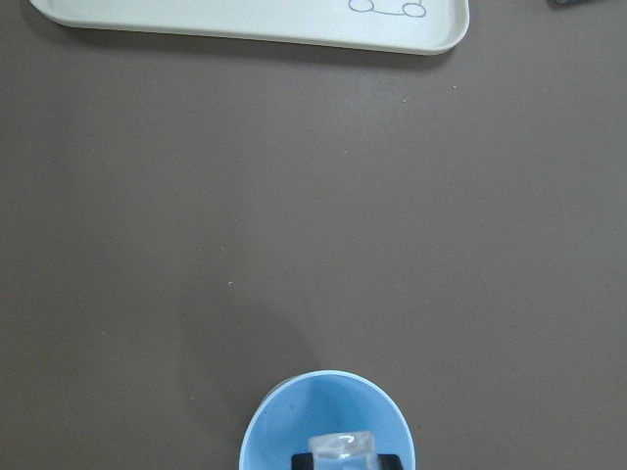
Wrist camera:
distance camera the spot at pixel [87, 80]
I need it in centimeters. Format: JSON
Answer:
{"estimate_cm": 31}
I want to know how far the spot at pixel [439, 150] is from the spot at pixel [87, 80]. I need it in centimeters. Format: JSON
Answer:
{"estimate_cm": 25}
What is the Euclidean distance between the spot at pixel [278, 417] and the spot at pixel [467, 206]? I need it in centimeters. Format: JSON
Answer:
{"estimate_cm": 20}
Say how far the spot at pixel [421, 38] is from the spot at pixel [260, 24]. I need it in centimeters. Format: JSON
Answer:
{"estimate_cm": 13}
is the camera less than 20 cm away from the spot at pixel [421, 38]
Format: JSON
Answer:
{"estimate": false}
